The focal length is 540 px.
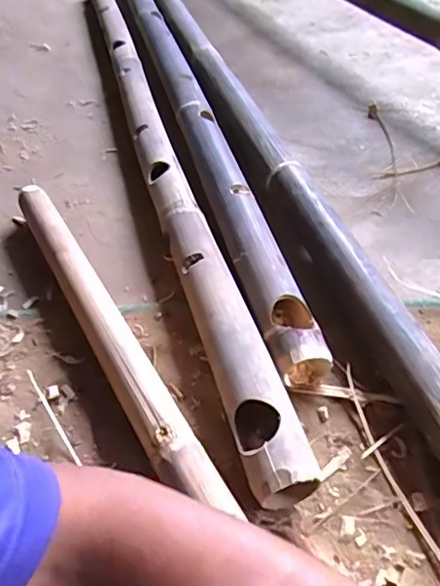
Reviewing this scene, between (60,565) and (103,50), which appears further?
(103,50)

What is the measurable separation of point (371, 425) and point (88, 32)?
120.3cm

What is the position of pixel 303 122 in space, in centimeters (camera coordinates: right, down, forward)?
(16.7, -34.3, 107.6)

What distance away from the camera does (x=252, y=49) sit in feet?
4.115

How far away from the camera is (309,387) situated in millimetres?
651

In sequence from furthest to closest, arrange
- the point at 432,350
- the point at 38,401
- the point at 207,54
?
the point at 207,54 > the point at 38,401 > the point at 432,350

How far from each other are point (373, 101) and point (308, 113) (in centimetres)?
13.1

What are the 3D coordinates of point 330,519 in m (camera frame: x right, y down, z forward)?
(0.109, 0.225, 0.560)

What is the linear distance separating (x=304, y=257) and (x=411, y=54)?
711 millimetres

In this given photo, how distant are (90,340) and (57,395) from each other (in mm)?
77

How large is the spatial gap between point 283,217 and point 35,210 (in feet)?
1.283

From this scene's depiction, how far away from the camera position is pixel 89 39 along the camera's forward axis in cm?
133.9

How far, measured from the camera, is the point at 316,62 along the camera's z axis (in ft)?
3.930

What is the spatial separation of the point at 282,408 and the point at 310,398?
0.084 m

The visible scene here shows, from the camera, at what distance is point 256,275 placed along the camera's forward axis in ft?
2.289

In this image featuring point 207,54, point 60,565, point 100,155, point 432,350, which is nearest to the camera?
point 60,565

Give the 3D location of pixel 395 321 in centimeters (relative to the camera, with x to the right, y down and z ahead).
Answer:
(20.3, 3.2, 63.9)

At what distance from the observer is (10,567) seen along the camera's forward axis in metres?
0.217

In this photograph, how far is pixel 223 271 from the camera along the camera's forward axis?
716mm

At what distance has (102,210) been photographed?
2.987 feet

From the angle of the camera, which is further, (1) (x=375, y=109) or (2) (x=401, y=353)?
(1) (x=375, y=109)

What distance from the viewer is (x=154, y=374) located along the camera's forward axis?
2.054 ft

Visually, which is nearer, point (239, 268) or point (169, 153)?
point (239, 268)
